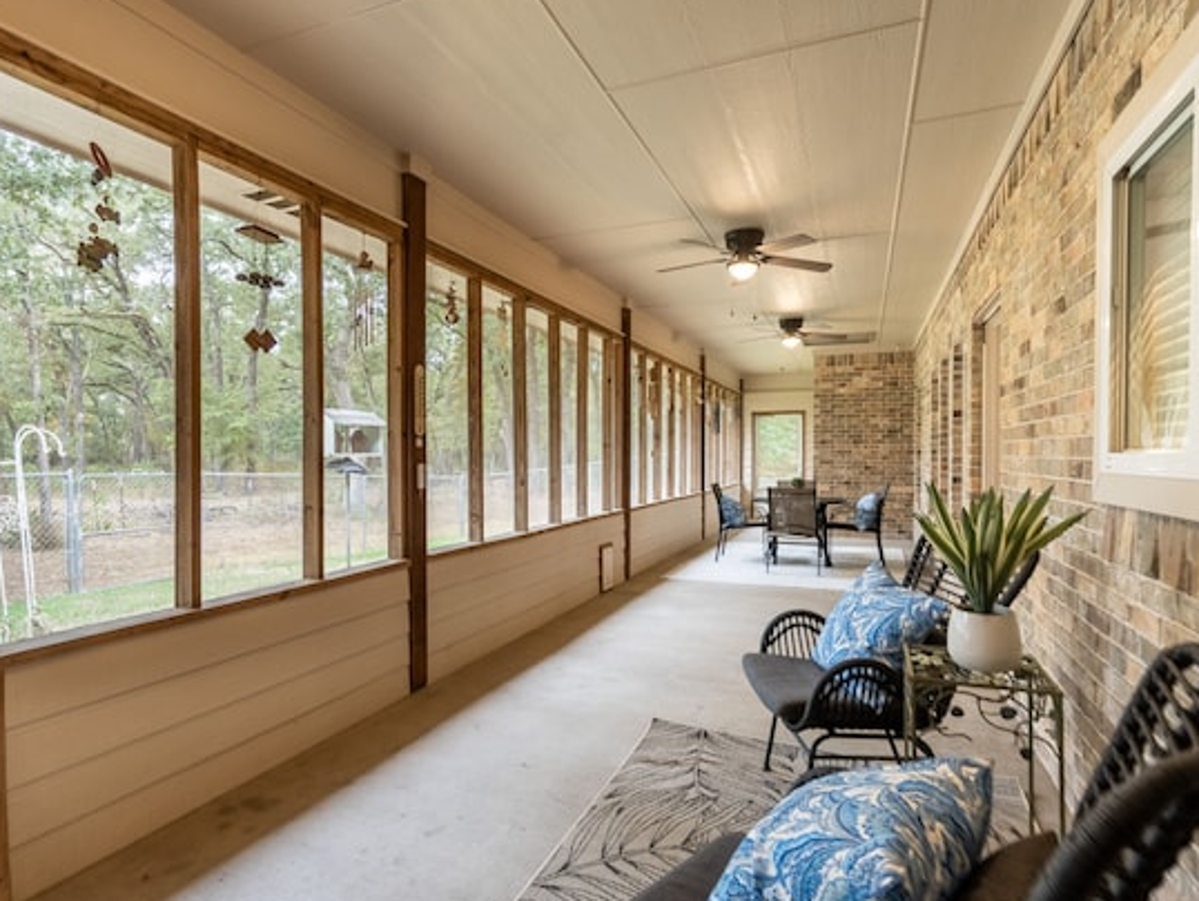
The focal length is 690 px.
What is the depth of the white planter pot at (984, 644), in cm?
204.1
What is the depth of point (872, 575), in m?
2.92
